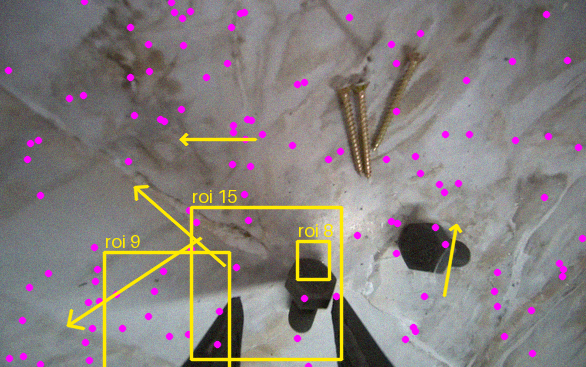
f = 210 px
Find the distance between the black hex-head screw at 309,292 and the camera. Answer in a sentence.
It's roughly 9.3 cm from the lens.
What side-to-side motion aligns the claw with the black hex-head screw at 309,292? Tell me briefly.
Roughly 1.0 cm to the right.
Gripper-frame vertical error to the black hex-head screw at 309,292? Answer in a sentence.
The black hex-head screw at 309,292 is 0.8 cm up.
